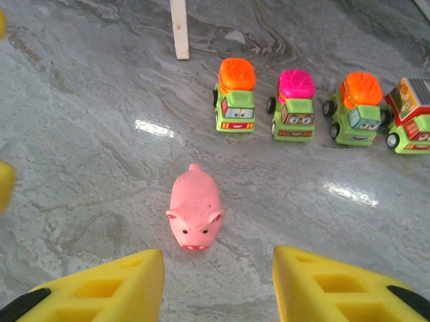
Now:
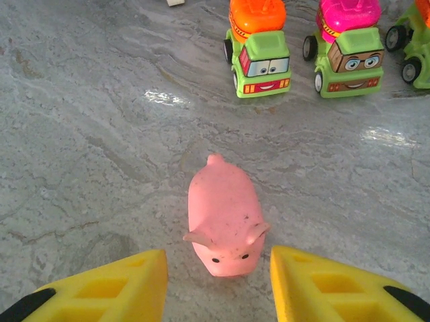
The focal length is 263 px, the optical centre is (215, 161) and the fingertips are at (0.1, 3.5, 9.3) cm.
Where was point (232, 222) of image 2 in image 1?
[200, 207]
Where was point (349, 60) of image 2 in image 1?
[291, 116]
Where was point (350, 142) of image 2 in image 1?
[289, 172]
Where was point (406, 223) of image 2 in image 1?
[318, 230]
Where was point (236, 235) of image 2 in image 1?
[201, 215]
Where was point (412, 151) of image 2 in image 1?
[330, 183]
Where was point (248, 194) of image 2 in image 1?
[213, 192]
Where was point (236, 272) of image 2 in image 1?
[197, 243]
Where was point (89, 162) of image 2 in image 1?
[100, 159]
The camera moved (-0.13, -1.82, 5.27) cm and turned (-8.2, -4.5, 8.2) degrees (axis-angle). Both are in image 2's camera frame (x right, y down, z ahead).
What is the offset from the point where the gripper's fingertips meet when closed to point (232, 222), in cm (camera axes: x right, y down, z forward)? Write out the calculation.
In image 1: (200, 207)
Lens distortion: small
Corrected for the turn = (200, 207) rotated by (8.2, 4.5, -8.2) degrees = (225, 169)
Shift in y = 169 − 222 = -53 px
Pixels from centre = 169 − 161 = 8 px
Depth = (focal length × move down − pixels from centre × move ahead) / shift = (263 × (-1.82) − 8 × 5.27) / (-53) = (-478.66 − 42.16) / (-53) = -520.82 / (-53) = 9.8 cm
Right of the camera = (x − centre x) × depth / focal length = (232 − 215) × 9.8 / 263 = 0.6 cm
Down from the camera = (y − centre y) × depth / focal length = (222 − 161) × 9.8 / 263 = 2.3 cm
From the fingertips = (right, down, depth) − fingertips = (0.6, 2.3, 9.8) − (0.1, 3.5, 9.3) = (0.5, -1.2, 0.5) cm
Between the fingers? maybe
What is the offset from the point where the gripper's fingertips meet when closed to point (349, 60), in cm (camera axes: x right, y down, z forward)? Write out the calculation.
In image 1: (291, 116)
Lens distortion: small
Corrected for the turn = (291, 116) rotated by (8.2, 4.5, -8.2) degrees = (307, 62)
Shift in x = 307 − 349 = -42 px
Pixels from centre = 307 − 215 = 92 px
Depth = (focal length × move right − pixels from centre × move ahead) / shift = (263 × (-0.13) − 92 × 5.27) / (-42) = (-34.19 − 484.84) / (-42) = -519.03 / (-42) = 12.4 cm
Right of the camera = (x − centre x) × depth / focal length = (349 − 215) × 12.4 / 263 = 6.3 cm
Down from the camera = (y − centre y) × depth / focal length = (60 − 161) × 12.4 / 263 = -4.8 cm
From the fingertips = (right, down, depth) − fingertips = (6.3, -4.8, 12.4) − (0.1, 3.5, 9.3) = (6.2, -8.3, 3.1) cm
Between the fingers? no
